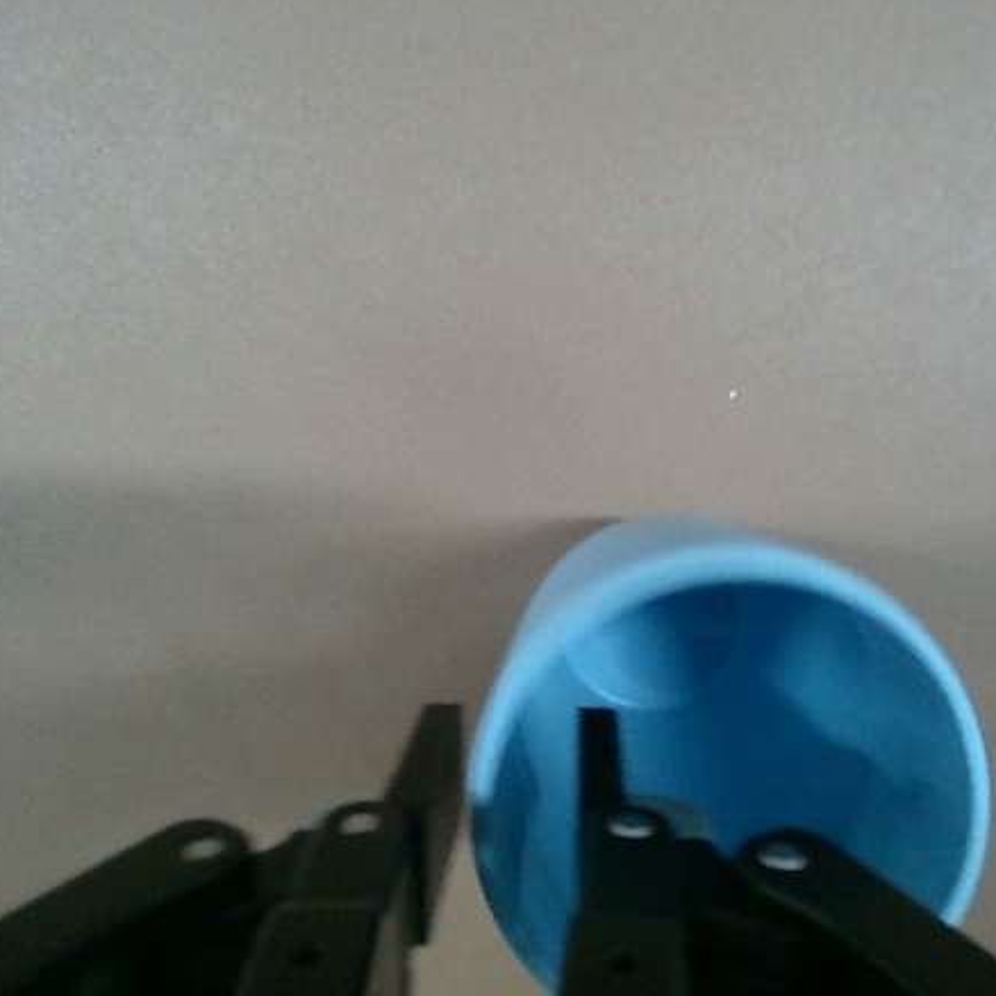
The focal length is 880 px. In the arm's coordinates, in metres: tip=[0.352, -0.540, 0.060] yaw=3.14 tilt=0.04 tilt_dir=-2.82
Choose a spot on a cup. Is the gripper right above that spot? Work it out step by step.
Cup: at (794, 703)
Spot straight below the gripper: (518, 793)
Gap right in the image ~ 0.062 m
Gap up in the image ~ 0.002 m
Image right, in the arm's axes = (cos(yaw), sin(yaw)) = (cos(3.14), sin(3.14)) = (-1.000, 0.002)
Image up, in the arm's axes = (-sin(yaw), cos(yaw)) = (-0.002, -1.000)
Move = gap right * image right + gap up * image up = 0.062 * (-1.000, 0.002) + 0.002 * (-0.002, -1.000) = (-0.062, -0.002) m
Target = tip + move = (0.352, -0.540) + (-0.062, -0.002) = (0.290, -0.542) m
Distance to move = sqrt((-0.062)**2 + (-0.002)**2) = 0.062 m
Lined up (within 0.02 m)? 0.062 >= 0.02, so no
